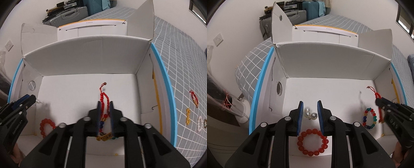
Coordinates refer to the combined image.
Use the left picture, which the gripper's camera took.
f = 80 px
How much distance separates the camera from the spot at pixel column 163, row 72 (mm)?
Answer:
92 millimetres
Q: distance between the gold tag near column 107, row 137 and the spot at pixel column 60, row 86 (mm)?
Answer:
193 millimetres
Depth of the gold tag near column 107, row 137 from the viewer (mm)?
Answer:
95 millimetres
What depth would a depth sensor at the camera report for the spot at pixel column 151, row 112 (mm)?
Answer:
121 millimetres
